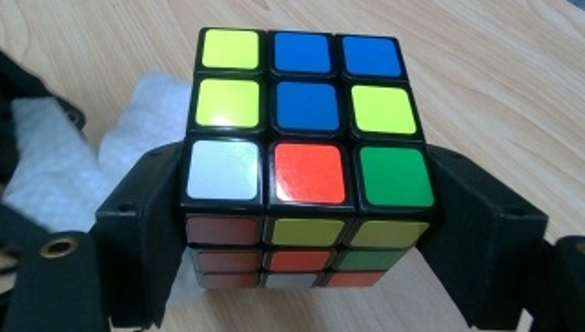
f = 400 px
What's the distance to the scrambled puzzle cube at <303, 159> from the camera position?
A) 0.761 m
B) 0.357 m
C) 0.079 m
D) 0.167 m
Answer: C) 0.079 m
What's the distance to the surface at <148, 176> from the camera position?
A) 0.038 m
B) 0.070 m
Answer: B) 0.070 m
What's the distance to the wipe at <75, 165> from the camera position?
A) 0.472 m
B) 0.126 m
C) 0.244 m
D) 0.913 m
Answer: B) 0.126 m
